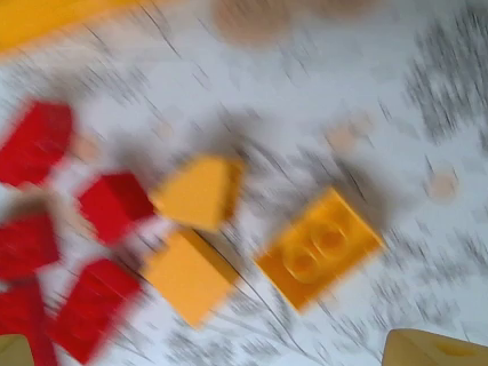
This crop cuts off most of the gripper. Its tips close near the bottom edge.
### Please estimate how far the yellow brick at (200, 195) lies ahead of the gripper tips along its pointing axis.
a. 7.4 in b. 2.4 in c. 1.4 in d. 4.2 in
d. 4.2 in

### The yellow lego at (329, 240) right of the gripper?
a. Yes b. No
a. Yes

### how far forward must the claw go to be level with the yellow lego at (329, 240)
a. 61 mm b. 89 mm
b. 89 mm

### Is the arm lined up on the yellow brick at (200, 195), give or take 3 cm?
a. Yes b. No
a. Yes

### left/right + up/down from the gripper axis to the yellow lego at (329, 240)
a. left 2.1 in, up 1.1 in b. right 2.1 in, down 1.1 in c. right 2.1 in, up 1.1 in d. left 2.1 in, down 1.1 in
b. right 2.1 in, down 1.1 in

